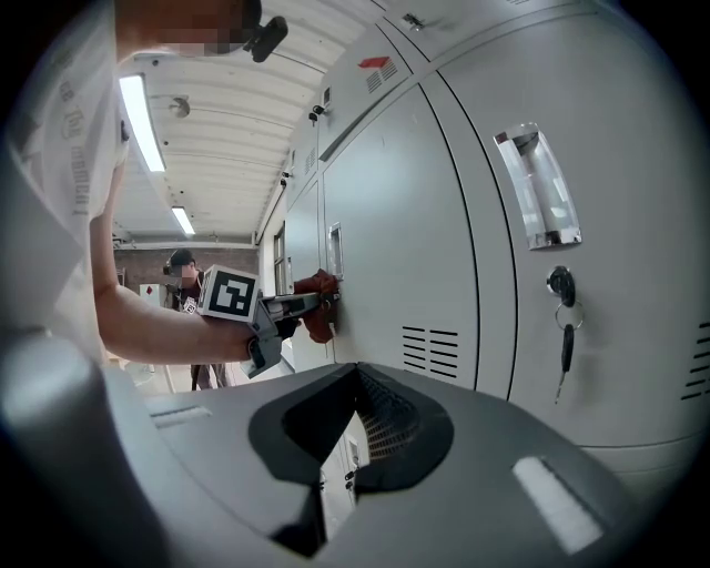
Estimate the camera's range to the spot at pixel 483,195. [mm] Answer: Maybe 112 mm.
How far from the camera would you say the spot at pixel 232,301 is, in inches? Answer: 7.1 in from the camera.
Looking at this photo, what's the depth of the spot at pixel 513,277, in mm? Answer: Roughly 100 mm from the viewpoint.
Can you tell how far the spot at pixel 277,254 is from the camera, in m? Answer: The depth is 3.556 m.
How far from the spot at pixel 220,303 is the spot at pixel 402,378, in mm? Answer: I'd say 214 mm.
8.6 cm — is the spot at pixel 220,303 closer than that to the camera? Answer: No.
